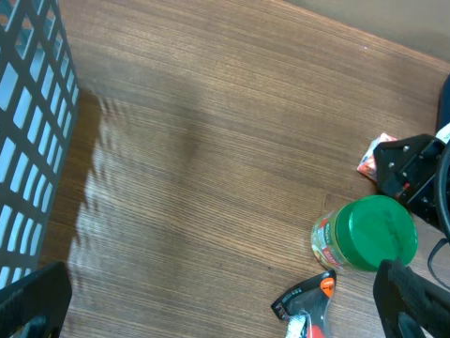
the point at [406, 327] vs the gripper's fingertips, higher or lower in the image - lower
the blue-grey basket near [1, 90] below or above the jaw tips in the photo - above
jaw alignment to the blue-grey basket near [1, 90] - left 4.9 inches, up 1.5 inches
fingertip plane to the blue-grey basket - 4.0 inches
